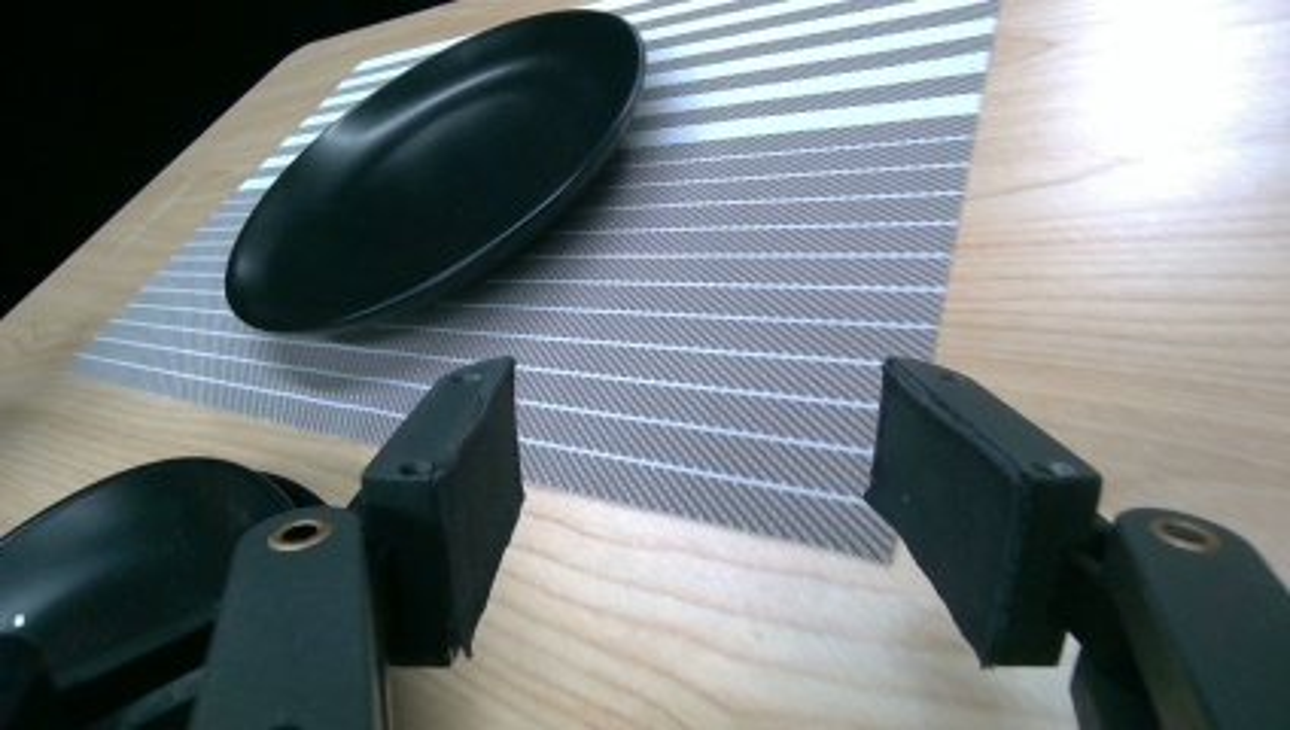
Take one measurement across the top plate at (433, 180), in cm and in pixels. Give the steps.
Real span: about 19.9 cm
Edge pixels: (235, 312), (640, 42)
Apparent span = sqrt((640 - 235)^2 + (312 - 42)^2) = 487 px
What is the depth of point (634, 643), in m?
0.151
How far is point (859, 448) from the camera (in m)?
0.157
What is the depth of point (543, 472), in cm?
19.2
